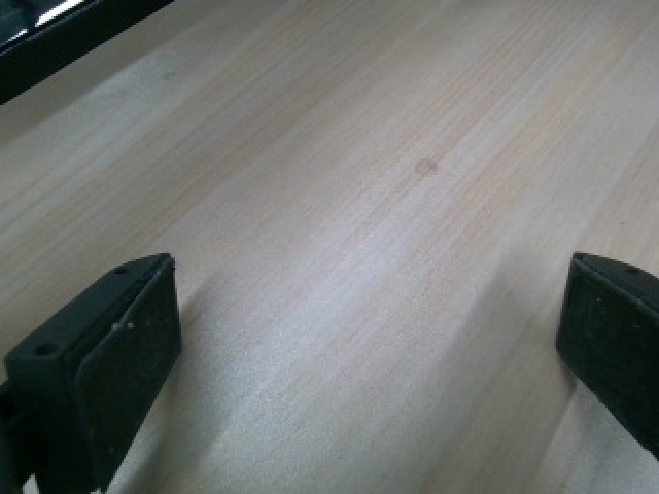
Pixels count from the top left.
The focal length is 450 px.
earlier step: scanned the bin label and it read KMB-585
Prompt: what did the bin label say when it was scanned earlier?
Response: the bin label read KMB-585.

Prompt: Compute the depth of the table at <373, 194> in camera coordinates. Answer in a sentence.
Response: I'd say 4.7 in.

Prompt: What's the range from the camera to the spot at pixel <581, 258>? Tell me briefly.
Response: About 3.2 in from the camera.

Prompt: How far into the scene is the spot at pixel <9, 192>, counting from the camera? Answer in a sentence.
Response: Its depth is about 4.6 in.

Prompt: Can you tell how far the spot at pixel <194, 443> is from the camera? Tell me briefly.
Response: About 3.6 in.

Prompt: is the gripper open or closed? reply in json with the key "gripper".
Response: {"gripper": "open"}

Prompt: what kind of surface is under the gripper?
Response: a light wood-grain surface

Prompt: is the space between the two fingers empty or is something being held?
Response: it's empty, nothing is being held.

